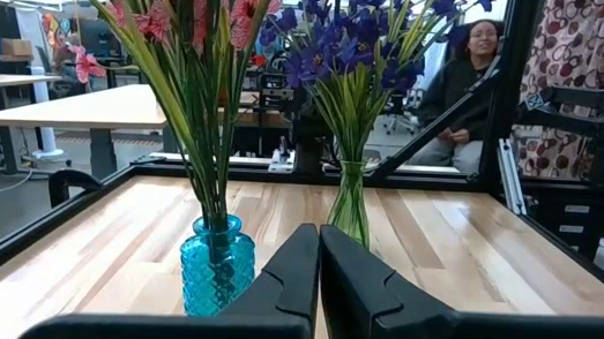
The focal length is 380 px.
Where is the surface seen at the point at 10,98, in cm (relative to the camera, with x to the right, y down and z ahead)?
(-269.0, -65.7, 332.7)

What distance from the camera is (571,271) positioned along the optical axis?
0.48 m

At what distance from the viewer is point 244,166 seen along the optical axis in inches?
32.51

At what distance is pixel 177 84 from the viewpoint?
214 mm

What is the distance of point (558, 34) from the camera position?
3088mm

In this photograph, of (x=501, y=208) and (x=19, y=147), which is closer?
(x=501, y=208)

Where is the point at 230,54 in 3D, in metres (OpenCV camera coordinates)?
(-0.041, -0.066, 0.215)

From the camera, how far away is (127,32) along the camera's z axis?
20.1 centimetres

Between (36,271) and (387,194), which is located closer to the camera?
(36,271)

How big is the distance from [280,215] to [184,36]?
1.422ft

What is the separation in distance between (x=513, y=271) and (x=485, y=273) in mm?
38

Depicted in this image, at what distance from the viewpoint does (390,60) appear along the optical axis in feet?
1.36

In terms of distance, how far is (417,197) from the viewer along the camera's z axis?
72.0cm

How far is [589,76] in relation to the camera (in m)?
2.61

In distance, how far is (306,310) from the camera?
0.06 meters

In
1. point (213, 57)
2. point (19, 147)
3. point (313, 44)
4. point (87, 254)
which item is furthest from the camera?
point (19, 147)

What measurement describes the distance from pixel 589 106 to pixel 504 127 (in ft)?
0.65

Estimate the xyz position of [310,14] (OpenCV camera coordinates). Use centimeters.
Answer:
(0.9, -17.5, 42.5)

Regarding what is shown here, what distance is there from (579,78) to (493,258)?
2.95 metres

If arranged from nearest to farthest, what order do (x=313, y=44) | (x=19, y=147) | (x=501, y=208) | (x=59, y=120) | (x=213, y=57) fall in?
(x=213, y=57) < (x=313, y=44) < (x=501, y=208) < (x=59, y=120) < (x=19, y=147)

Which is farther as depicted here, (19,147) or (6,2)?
(6,2)

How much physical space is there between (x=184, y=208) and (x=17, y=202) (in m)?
2.80

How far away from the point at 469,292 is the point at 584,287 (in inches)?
5.67
